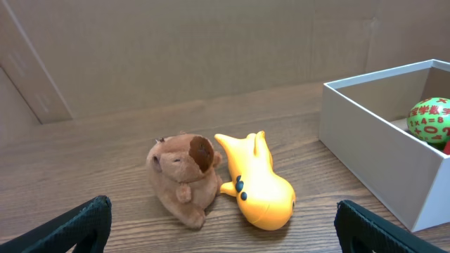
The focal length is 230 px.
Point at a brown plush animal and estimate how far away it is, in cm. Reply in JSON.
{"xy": [183, 159], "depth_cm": 24.6}
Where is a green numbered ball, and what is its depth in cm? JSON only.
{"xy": [429, 117], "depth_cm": 31.1}
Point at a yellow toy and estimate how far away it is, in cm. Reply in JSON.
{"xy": [261, 190], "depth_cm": 23.8}
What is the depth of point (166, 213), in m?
0.304
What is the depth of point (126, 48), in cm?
53.9
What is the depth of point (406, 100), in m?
0.382
